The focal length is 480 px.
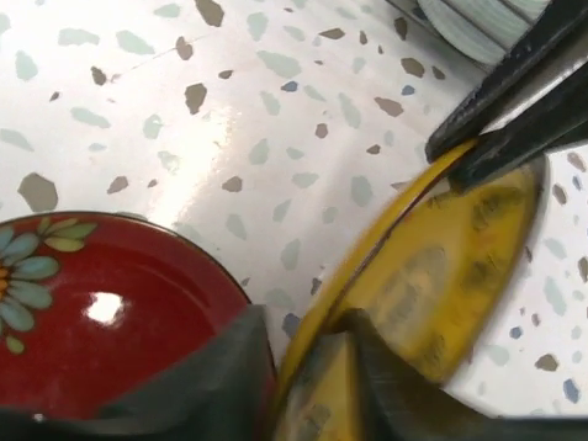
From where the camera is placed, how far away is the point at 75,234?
0.691 feet

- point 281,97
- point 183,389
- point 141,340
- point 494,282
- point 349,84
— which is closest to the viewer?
point 183,389

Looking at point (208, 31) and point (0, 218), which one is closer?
point (0, 218)

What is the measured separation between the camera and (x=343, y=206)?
27.8cm

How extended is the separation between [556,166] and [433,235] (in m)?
0.245

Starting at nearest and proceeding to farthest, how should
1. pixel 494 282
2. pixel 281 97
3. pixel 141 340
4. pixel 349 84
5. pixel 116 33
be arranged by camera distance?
pixel 494 282, pixel 141 340, pixel 116 33, pixel 281 97, pixel 349 84

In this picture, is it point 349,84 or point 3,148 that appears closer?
point 3,148

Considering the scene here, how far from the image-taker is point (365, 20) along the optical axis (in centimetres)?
32.6

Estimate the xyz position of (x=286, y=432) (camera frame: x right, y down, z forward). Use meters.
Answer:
(-0.002, 0.055, 0.123)

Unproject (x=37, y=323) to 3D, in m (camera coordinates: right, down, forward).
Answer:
(-0.105, 0.042, 0.203)

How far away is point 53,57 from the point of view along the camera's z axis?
247mm

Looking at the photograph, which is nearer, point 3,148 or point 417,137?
point 3,148

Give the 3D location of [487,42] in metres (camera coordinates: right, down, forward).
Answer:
(0.122, -0.112, 0.297)

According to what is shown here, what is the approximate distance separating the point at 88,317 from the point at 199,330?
47 millimetres

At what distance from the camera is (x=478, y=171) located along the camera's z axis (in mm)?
116

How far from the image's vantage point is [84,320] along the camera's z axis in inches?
8.26

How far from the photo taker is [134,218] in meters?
0.217

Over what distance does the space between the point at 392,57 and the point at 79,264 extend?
23.4 cm

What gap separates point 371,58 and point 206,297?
7.65 inches

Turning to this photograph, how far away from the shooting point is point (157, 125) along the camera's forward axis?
0.835 feet

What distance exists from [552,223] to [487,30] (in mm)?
144

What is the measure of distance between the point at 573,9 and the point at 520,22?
0.736 feet

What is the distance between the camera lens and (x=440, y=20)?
0.304m
